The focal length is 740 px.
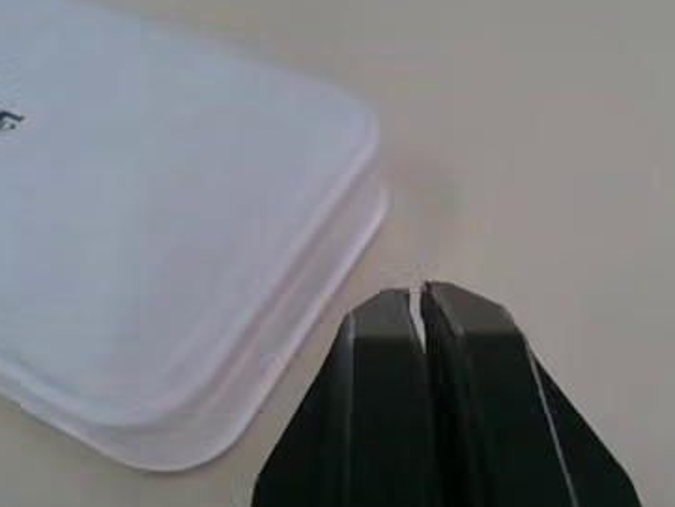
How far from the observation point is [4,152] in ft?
0.49

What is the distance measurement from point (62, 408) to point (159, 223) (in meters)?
0.04

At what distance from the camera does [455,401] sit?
6.6 cm

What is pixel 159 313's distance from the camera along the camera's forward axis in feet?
0.41

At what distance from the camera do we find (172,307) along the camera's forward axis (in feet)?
0.41

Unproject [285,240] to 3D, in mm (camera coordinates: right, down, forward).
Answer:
(-9, -2, 130)

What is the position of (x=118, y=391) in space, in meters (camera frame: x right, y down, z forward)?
(-0.035, 0.022, 0.118)

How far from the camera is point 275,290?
127 millimetres

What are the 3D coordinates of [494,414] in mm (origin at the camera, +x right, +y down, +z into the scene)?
(14, 14, 64)

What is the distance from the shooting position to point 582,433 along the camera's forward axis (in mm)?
64

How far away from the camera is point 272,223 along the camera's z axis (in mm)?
132

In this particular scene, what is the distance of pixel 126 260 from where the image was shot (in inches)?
5.17

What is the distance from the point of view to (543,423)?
64 millimetres
